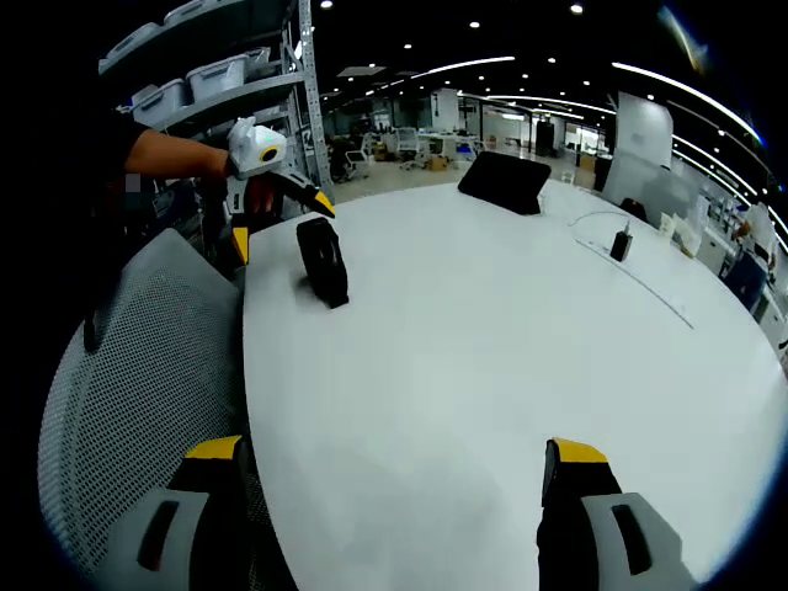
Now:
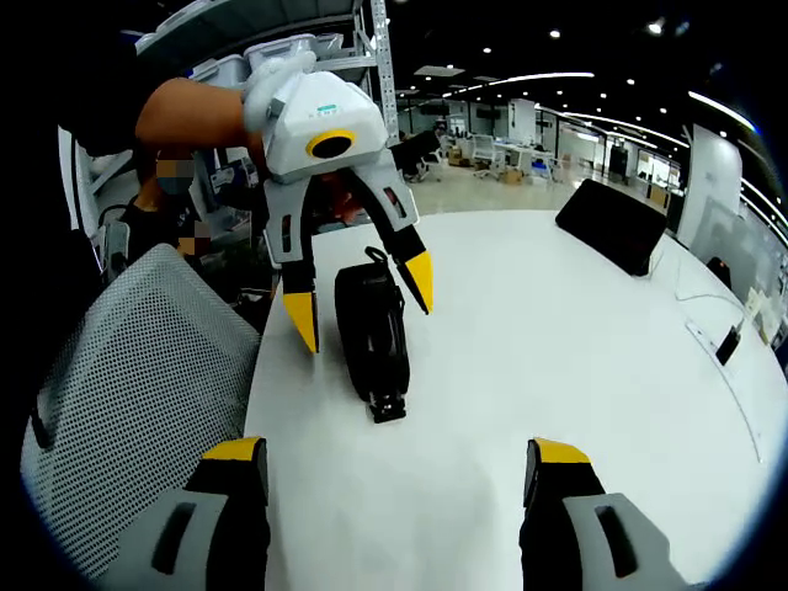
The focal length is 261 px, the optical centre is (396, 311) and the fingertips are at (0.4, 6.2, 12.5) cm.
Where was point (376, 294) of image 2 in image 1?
[321, 228]
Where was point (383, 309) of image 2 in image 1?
[328, 237]
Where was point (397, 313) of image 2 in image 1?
[335, 242]
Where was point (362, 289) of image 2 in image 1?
[313, 228]
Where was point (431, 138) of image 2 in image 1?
[355, 137]
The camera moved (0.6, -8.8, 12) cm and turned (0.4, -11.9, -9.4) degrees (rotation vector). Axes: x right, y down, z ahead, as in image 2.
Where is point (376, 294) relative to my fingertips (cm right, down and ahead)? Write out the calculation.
In image 1: (321, 228)
Lens distortion: too large to triangulate
Depth by eye ≈ 18.0 cm
Right of the camera = (x - centre x) · depth / focal length = (376 - 396) · 18.0 / 261 = -1.4 cm
Down from the camera = (y - centre y) · depth / focal length = (294 - 311) · 18.0 / 261 = -1.2 cm
From the fingertips = (right, down, depth) - fingertips = (-1.4, -1.2, 18.0) - (0.4, 6.2, 12.5) = (-1.8, -7.4, 5.5) cm
Between the fingers? no
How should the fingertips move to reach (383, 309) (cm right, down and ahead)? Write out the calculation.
In image 1: (328, 237)
Lens distortion: too large to triangulate
Depth by eye ≈ 18.0 cm
Right of the camera = (x - centre x) · depth / focal length = (383 - 396) · 18.0 / 261 = -0.9 cm
Down from the camera = (y - centre y) · depth / focal length = (309 - 311) · 18.0 / 261 = -0.1 cm
From the fingertips = (right, down, depth) - fingertips = (-0.9, -0.1, 18.0) - (0.4, 6.2, 12.5) = (-1.3, -6.3, 5.5) cm
Between the fingers? no
